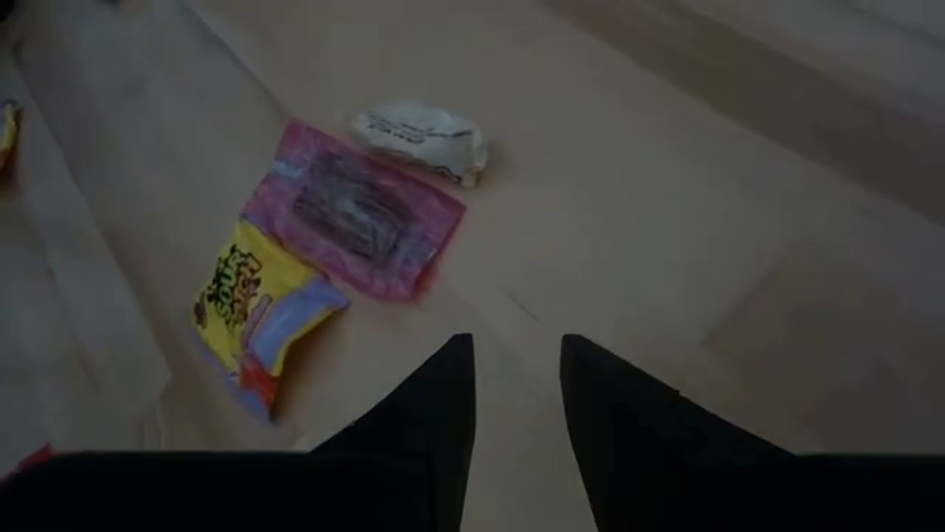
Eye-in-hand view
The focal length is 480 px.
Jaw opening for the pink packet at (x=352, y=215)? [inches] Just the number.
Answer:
2.1
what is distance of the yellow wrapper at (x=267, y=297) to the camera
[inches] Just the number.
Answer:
8.1
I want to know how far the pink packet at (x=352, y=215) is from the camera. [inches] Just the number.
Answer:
8.5
